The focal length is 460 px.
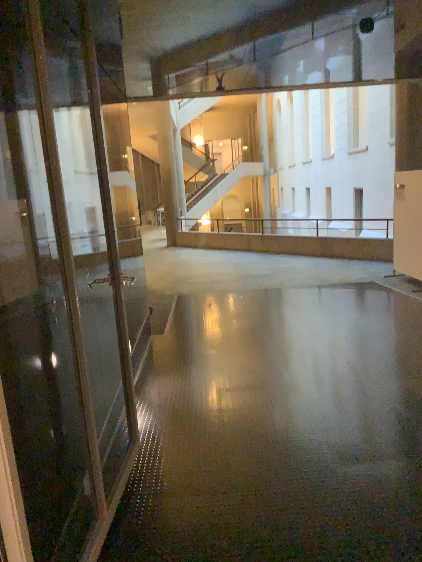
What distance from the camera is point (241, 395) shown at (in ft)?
11.8

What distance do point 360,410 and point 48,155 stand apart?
2561 mm

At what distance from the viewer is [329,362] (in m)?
4.09

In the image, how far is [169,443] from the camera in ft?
9.63

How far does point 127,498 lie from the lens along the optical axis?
7.72ft

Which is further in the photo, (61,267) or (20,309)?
(61,267)

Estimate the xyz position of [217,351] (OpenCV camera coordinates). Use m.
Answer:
(0.07, 0.76, 4.61)

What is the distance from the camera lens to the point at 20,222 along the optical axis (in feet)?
5.76

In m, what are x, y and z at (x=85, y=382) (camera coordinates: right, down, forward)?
(-0.55, 0.47, 2.04)

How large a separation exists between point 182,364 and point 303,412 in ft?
4.68

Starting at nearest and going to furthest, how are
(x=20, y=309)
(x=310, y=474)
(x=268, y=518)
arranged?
(x=20, y=309), (x=268, y=518), (x=310, y=474)

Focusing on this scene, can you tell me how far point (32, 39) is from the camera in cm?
170

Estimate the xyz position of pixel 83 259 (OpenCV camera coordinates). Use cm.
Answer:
(-79, -10, 289)

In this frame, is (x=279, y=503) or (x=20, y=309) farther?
(x=279, y=503)

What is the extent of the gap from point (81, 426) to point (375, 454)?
1.65m

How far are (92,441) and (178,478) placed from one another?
690 millimetres

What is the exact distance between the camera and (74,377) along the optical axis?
202 cm

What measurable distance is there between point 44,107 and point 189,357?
310 cm

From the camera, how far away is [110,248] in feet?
8.45

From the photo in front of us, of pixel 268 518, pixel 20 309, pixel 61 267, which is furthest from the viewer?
pixel 268 518

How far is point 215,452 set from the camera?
9.12 feet

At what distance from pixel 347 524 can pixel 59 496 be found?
1343mm
